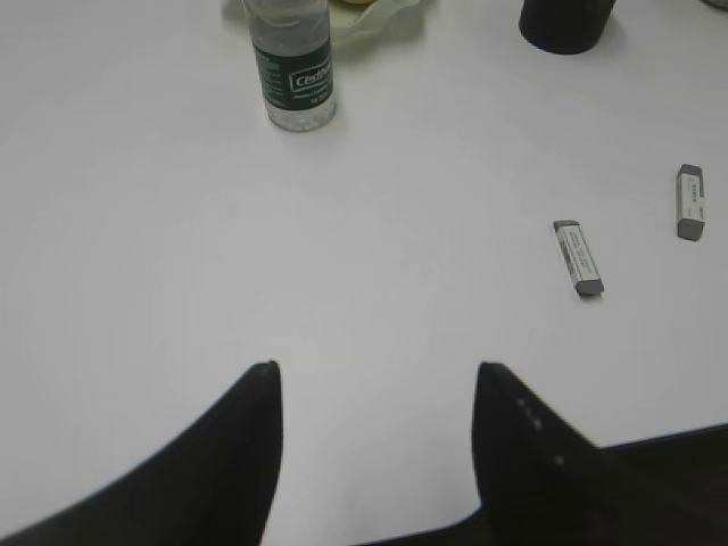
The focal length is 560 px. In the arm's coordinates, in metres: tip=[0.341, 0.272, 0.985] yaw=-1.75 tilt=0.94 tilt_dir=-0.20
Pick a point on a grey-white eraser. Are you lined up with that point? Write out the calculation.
Grey-white eraser: at (691, 187)
Going straight down, the gripper lands at: (358, 538)
Gap right in the image ≈ 0.248 m
Gap up in the image ≈ 0.239 m
Image right, in the arm's axes = (cos(yaw), sin(yaw)) = (cos(-1.75), sin(-1.75)) = (-0.178, -0.984)
Image up, in the arm's axes = (-sin(yaw), cos(yaw)) = (0.984, -0.178)
Move = gap right × image right + gap up × image up = 0.248 × (-0.178, -0.984) + 0.239 × (0.984, -0.178) = (0.191, -0.287) m
New position = tip + move = (0.341, 0.272) + (0.191, -0.287) = (0.532, -0.015) m
Length of the move = √(0.191² + (-0.287)²) = 0.345 m
Lined up (within 0.02 m)? 0.345 ≥ 0.02, so no
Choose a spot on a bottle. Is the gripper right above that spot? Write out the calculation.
Bottle: at (289, 29)
Going straight down, the gripper lands at: (358, 538)
Gap right in the image ≈ -0.053 m
Gap up in the image ≈ 0.304 m
Image right, in the arm's axes = (cos(yaw), sin(yaw)) = (cos(-1.75), sin(-1.75)) = (-0.178, -0.984)
Image up, in the arm's axes = (-sin(yaw), cos(yaw)) = (0.984, -0.178)
Move = gap right × image right + gap up × image up = -0.053 × (-0.178, -0.984) + 0.304 × (0.984, -0.178) = (0.309, -0.002) m
New position = tip + move = (0.341, 0.272) + (0.309, -0.002) = (0.650, 0.270) m
Length of the move = √(0.309² + (-0.002)²) = 0.309 m
Lined up (within 0.02 m)? 0.309 ≥ 0.02, so no
